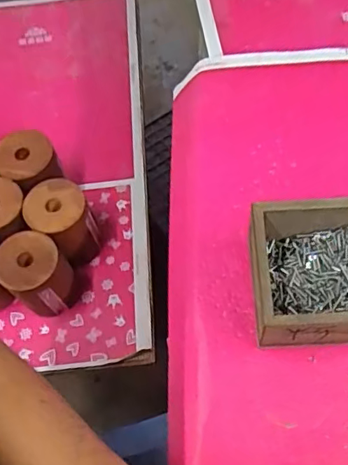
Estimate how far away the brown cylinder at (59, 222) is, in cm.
69.2
